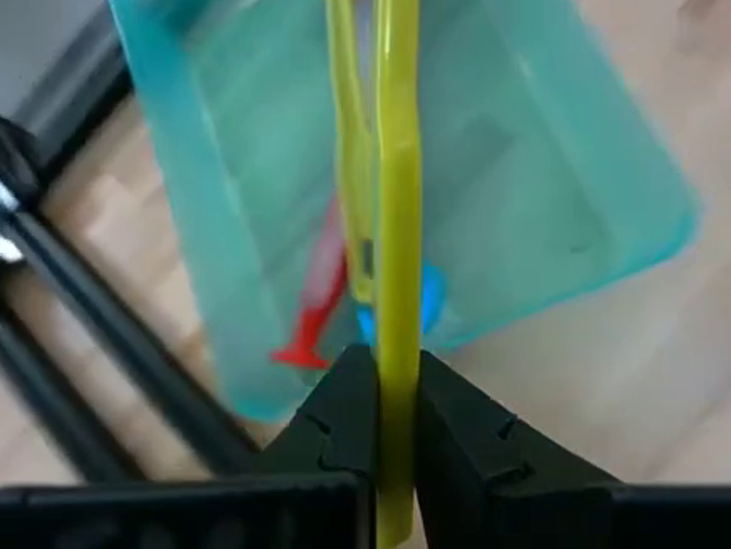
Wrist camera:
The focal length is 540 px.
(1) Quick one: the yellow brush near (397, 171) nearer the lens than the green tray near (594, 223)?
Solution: Yes.
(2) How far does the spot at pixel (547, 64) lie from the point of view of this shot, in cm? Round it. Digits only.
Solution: 28
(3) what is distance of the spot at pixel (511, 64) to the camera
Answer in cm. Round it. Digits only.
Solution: 28
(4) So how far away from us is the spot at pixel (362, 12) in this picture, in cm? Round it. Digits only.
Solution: 30
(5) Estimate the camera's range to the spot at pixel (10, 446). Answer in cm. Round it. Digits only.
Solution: 33
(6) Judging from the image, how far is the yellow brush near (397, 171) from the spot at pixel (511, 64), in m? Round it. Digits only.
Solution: 0.23
